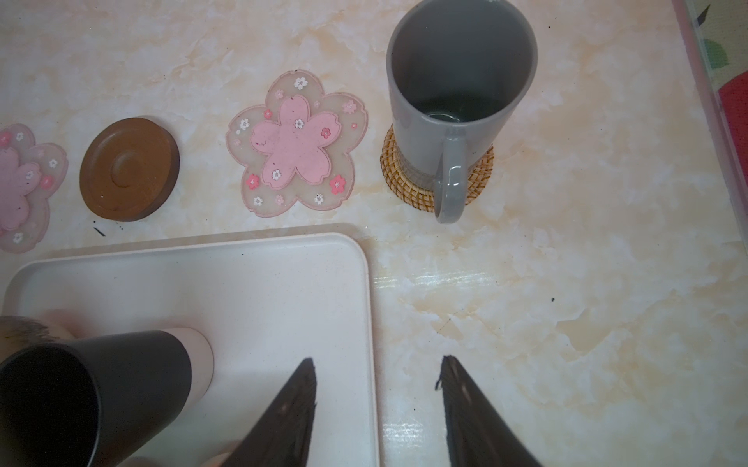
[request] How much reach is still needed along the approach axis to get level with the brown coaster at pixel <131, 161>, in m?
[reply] Approx. 0.228 meters.
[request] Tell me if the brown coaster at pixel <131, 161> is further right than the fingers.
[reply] No.
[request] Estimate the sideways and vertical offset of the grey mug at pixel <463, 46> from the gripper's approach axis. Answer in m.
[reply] 0.061 meters right, then 0.108 meters up.
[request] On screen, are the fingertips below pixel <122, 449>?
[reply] No.
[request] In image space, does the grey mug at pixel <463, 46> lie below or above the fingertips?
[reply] Above.
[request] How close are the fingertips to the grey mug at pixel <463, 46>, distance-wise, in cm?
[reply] Approx. 19.1 centimeters.
